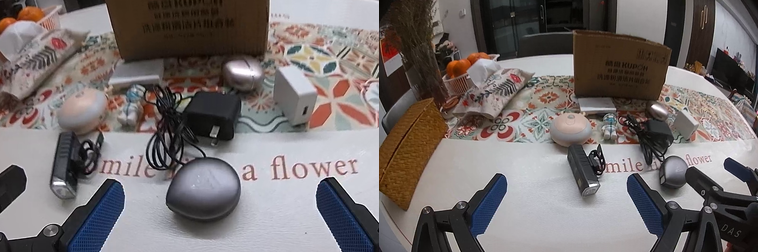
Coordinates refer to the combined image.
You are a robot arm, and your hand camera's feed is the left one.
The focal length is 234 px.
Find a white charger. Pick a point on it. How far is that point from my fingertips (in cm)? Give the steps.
Where the fingertips would meet: at (221, 177), depth: about 12.9 cm
White charger: at (295, 92), depth: about 21.2 cm
Forward = object depth - fingertip depth = 21.2 - 12.9 = 8.3 cm
Right of the fingertips: about 7.1 cm
Down from the fingertips: about -5.7 cm
Straight-line distance = sqrt(forward^2 + right^2 + down^2) = sqrt(8.3^2 + 7.1^2 + (-5.7)^2) = 12.3 cm
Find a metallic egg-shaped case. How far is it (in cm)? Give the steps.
Location: (243, 74)
Edges: (223, 78), (263, 72)
Apparent size = sqrt((263 - 223)^2 + (78 - 72)^2) = 40 px
True size: about 4.8 cm
Distance = focal length * true size / apparent size = 234 * 4.8 / 40 = 28.1 cm
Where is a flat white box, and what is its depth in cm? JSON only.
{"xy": [138, 74], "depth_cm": 29.6}
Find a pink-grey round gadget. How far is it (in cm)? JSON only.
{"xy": [82, 108], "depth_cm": 23.2}
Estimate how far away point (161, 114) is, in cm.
24.3
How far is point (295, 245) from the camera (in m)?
0.151
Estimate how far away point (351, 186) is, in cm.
17.9
